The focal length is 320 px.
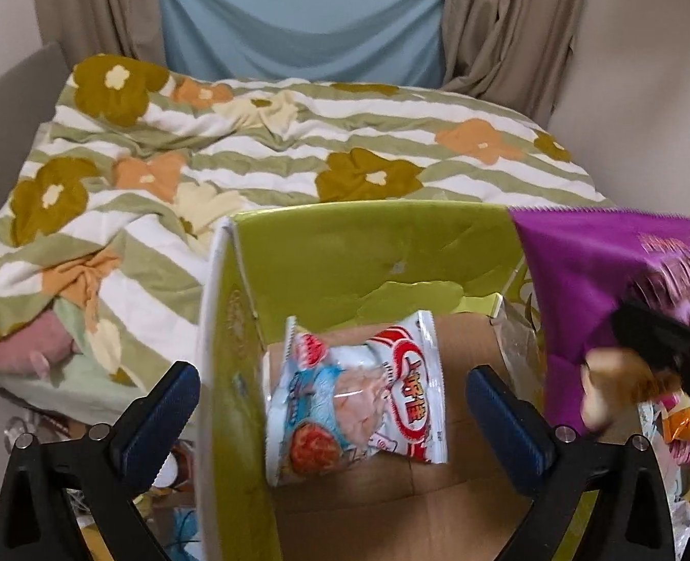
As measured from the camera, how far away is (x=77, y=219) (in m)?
0.448

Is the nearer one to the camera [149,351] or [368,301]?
[368,301]

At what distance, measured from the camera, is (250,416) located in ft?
0.591

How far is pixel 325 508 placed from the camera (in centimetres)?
19.0

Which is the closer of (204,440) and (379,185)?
(204,440)

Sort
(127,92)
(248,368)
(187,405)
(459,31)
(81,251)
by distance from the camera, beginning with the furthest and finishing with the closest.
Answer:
(459,31), (127,92), (81,251), (248,368), (187,405)

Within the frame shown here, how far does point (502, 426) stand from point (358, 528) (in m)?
0.180

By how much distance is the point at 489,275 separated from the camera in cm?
27.0

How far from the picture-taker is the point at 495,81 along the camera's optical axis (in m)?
1.033

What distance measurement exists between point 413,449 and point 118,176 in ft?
2.776

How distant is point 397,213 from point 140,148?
82.3cm

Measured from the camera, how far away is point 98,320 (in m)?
0.405

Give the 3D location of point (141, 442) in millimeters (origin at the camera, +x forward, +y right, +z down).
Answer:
(61, -52, 42)

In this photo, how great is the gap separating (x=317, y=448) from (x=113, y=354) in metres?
0.411

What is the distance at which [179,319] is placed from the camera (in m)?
0.420

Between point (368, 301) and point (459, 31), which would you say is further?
point (459, 31)

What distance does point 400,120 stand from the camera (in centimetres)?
83.4

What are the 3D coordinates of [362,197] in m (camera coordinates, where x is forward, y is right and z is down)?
(0.642, 0.036, -0.172)

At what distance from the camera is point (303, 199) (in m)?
0.618

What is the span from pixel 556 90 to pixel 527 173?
0.749 metres

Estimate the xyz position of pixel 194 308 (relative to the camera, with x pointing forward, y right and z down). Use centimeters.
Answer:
(43.3, -22.3, 4.2)

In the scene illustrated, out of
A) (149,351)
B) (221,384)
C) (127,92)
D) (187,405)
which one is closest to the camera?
(187,405)

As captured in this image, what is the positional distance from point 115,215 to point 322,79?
109.6cm
